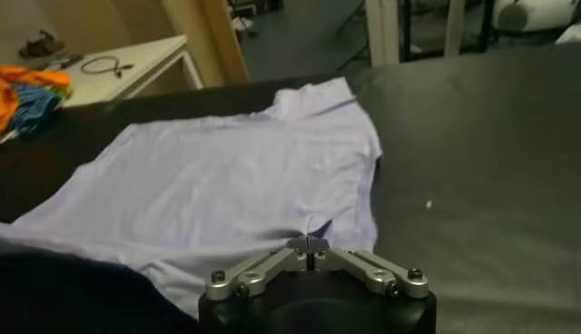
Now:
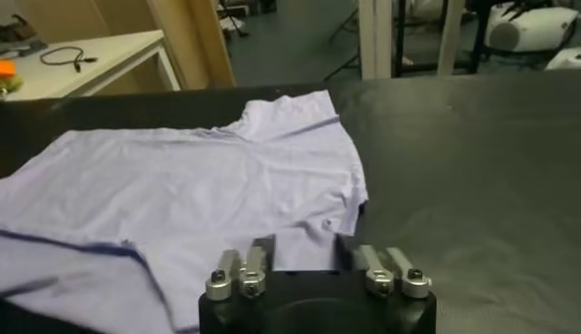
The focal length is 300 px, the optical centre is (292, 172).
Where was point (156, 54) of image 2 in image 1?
[181, 57]
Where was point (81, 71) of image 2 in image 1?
[122, 77]
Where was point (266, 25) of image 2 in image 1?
[274, 23]
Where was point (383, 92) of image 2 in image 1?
[393, 75]
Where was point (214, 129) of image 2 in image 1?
[253, 114]
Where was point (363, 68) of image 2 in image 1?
[372, 57]
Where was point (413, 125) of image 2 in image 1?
[417, 100]
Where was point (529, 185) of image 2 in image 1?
[508, 137]
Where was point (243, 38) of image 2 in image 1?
[253, 37]
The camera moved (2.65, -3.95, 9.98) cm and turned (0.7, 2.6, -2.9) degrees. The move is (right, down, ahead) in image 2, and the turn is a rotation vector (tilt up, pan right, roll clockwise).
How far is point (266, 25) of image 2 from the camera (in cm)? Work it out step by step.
In image 1: (274, 23)
Lens distortion: small
With the camera's turn undone = (274, 23) rotated by (-0.7, -2.6, 2.9) degrees = (268, 26)
Disparity in x = 268 − 266 = 2 px, too small to triangulate
Estimated depth ≈ 398.3 cm
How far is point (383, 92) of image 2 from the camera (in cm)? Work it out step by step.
In image 1: (393, 75)
Lens distortion: small
With the camera's turn undone = (393, 75) rotated by (-0.7, -2.6, 2.9) degrees = (382, 85)
Disparity in y = 85 − 92 = -7 px, too small to triangulate
Estimated depth ≈ 48.5 cm
